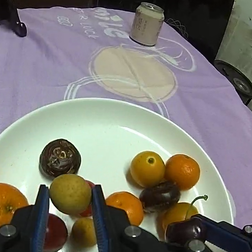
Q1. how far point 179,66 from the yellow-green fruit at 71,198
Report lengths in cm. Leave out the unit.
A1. 38.7

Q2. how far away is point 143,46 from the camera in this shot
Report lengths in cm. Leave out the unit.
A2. 45.8

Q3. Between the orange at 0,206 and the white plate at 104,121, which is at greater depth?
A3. white plate

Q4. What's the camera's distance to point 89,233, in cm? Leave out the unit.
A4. 15.1

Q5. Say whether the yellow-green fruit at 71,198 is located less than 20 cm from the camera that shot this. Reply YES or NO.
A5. YES

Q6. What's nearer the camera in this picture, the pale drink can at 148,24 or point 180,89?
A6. point 180,89

